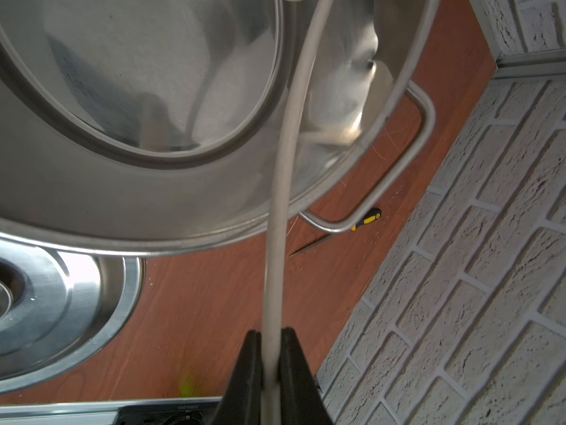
Is the camera more than 50 cm away from point (289, 261)? (Y/N) -> N
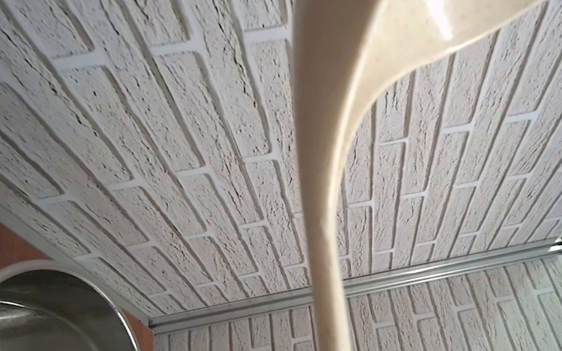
Is the camera more than 110 cm away from point (518, 97)? (Y/N) -> N
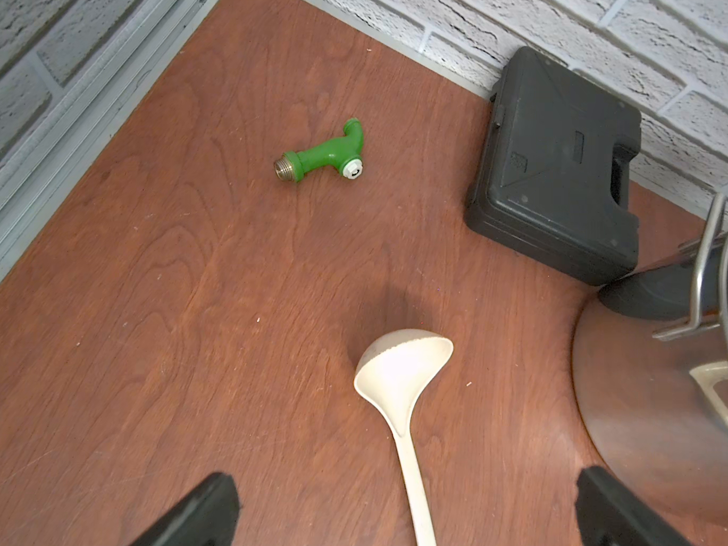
Is the camera more than 23 cm away from point (97, 397)? (Y/N) -> Y
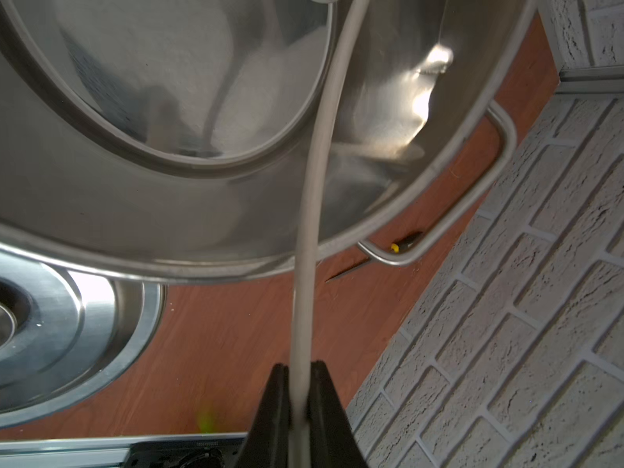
Is the camera more than 49 cm away from point (121, 370)? (Y/N) -> N
